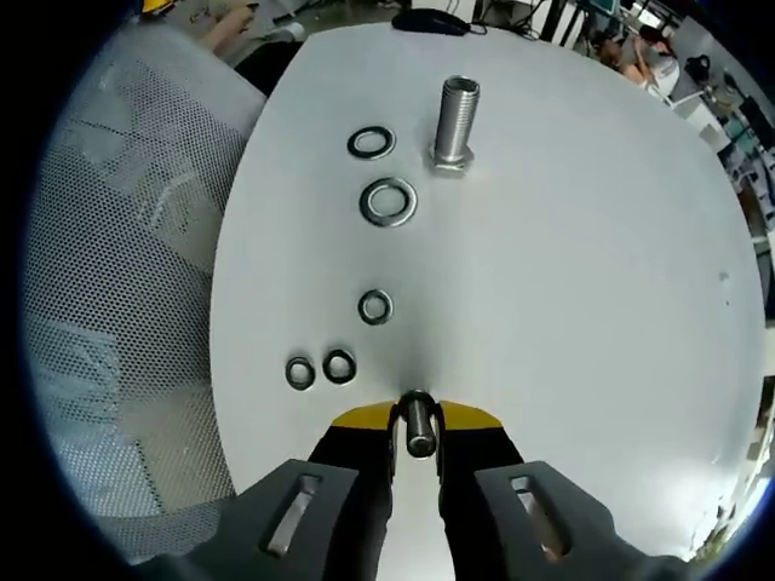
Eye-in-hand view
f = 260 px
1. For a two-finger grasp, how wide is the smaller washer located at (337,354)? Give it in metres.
0.020
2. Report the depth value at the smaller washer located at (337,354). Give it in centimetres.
13.6
